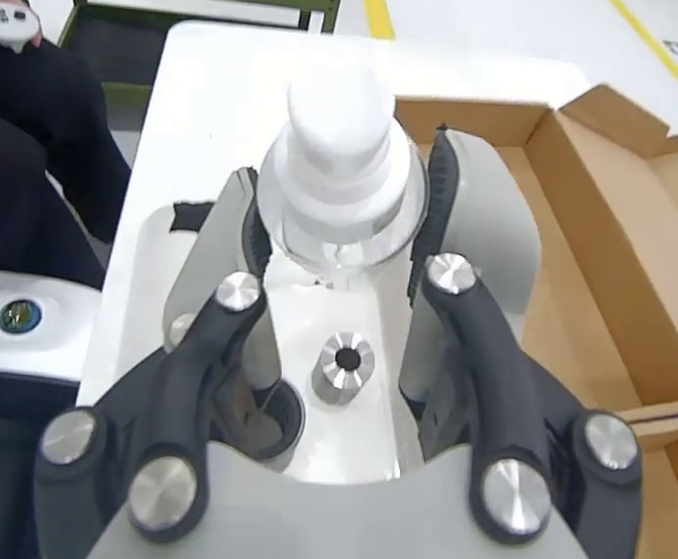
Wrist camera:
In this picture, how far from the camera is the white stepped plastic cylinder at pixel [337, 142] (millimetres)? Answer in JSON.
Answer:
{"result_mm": 80}
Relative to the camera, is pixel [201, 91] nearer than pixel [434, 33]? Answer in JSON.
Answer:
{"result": true}
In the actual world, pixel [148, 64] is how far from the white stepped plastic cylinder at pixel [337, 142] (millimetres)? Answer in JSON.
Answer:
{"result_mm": 1240}
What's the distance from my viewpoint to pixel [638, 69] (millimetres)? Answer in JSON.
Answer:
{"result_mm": 1669}
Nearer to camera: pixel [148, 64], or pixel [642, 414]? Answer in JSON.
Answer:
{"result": "pixel [642, 414]"}
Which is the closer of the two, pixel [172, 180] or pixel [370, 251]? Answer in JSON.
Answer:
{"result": "pixel [370, 251]"}
